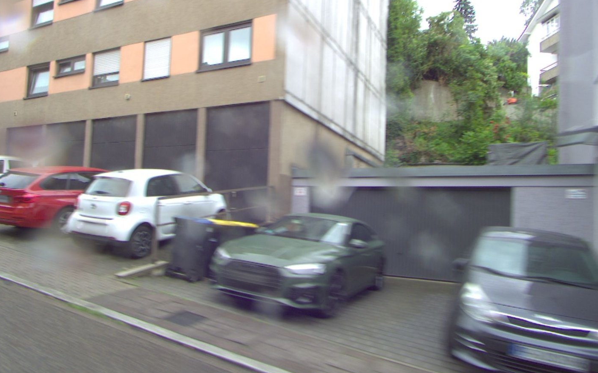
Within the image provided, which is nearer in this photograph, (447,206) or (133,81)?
(447,206)

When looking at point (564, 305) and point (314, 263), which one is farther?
point (314, 263)

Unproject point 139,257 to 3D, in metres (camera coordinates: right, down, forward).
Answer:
(-2.95, 1.27, 7.63)

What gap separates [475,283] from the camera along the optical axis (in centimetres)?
467

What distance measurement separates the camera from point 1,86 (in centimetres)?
1703

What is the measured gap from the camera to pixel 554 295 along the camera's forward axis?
4.31 meters

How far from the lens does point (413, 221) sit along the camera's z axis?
1048cm

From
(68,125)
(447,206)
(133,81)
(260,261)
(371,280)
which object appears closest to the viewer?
(260,261)

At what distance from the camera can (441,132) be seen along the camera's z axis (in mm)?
26016

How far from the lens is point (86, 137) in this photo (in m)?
14.5

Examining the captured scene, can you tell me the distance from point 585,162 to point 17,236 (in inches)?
513

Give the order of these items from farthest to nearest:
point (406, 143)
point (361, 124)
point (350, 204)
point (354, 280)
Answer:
point (406, 143) > point (361, 124) > point (350, 204) > point (354, 280)

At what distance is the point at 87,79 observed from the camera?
14.7 m

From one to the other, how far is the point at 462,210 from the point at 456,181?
2.19 ft

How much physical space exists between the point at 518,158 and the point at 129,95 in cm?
1248

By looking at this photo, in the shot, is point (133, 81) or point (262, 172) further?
point (133, 81)

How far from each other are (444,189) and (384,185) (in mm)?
1402

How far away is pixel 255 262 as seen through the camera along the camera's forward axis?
217 inches

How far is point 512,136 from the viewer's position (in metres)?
23.6

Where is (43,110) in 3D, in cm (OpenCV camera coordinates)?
(-965, -277, 1566)

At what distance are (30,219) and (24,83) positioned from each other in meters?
10.7

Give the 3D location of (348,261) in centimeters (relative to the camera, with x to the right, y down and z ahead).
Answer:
(72, 108, 622)

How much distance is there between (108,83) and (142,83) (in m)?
1.65
